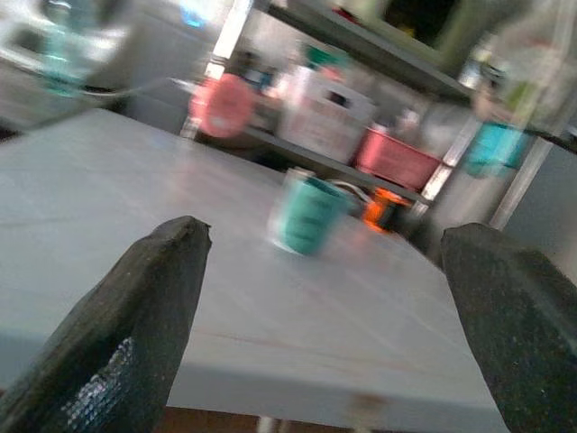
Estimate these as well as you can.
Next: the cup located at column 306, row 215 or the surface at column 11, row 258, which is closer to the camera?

the surface at column 11, row 258

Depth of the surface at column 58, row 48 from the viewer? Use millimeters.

740mm

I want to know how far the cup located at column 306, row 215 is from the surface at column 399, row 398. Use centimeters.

23.8cm

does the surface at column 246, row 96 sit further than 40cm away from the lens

yes

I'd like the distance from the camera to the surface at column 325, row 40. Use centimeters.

110.8cm

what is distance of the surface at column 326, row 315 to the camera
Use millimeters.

362mm

